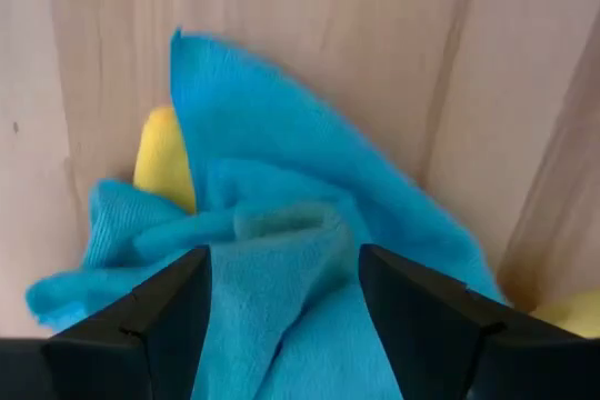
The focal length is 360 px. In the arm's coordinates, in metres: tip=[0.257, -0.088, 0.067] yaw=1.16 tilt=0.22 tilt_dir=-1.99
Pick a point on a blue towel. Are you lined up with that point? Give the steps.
Blue towel: pixel (303, 195)
Spot straight below the gripper: (297, 216)
Error right in the image: about 0.001 m
Error up in the image: about 0.005 m
Image right, in the arm's axes = (cos(yaw), sin(yaw)) = (cos(1.16), sin(1.16)) = (0.399, 0.917)
Image up, in the arm's axes = (-sin(yaw), cos(yaw)) = (-0.917, 0.399)
Move = error right * image right + error up * image up = 0.001 * (0.399, 0.917) + 0.005 * (-0.917, 0.399) = (-0.004, 0.003) m
Target = tip + move = (0.257, -0.088) + (-0.004, 0.003) = (0.253, -0.085) m
Length of the move = sqrt((-0.004)^2 + 0.003^2) = 0.005 m
Lined up (within 0.02 m)? 0.005 < 0.02, so yes
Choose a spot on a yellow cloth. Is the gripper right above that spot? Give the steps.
Yellow cloth: pixel (162, 176)
Spot straight below the gripper: (297, 216)
Error right in the image: about -0.070 m
Error up in the image: about 0.006 m
Image right, in the arm's axes = (cos(yaw), sin(yaw)) = (cos(1.16), sin(1.16)) = (0.399, 0.917)
Image up, in the arm's axes = (-sin(yaw), cos(yaw)) = (-0.917, 0.399)
Move = error right * image right + error up * image up = -0.070 * (0.399, 0.917) + 0.006 * (-0.917, 0.399) = (-0.033, -0.062) m
Target = tip + move = (0.257, -0.088) + (-0.033, -0.062) = (0.224, -0.150) m
Length of the move = sqrt((-0.033)^2 + (-0.062)^2) = 0.070 m
Lined up (within 0.02 m)? 0.070 >= 0.02, so no
